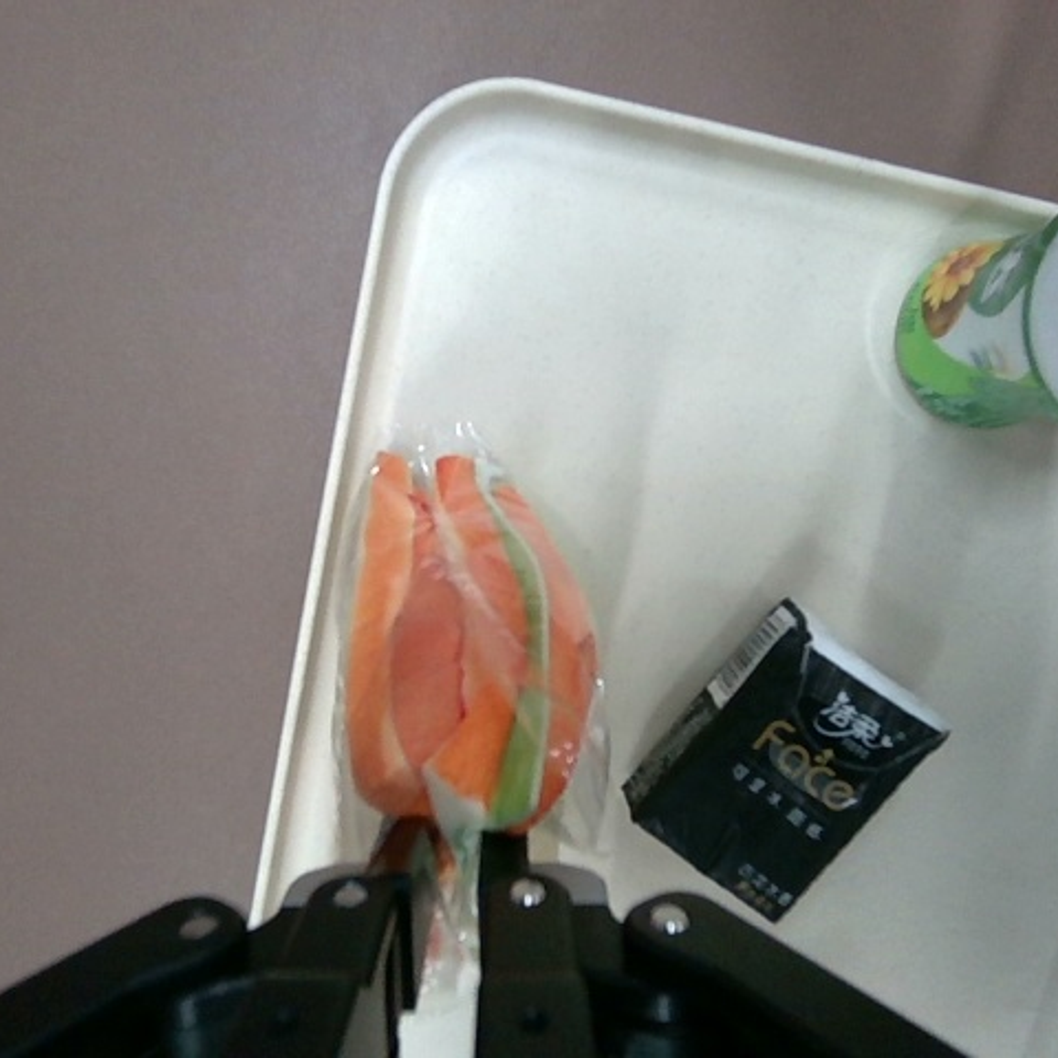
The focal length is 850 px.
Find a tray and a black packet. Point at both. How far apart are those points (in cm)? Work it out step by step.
Tray: pixel (649, 296), depth ≈ 23.1 cm
Black packet: pixel (785, 754), depth ≈ 22.2 cm
Difference across the image ≈ 12.7 cm
Depth difference = 23.1 − 22.2 = 0.9 cm
Straight-line distance = √(difference across the image² + depth difference²) = √(12.7² + 0.9²) = 12.7 cm
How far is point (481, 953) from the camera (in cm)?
9.6
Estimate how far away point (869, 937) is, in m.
0.262
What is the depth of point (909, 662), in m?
0.248
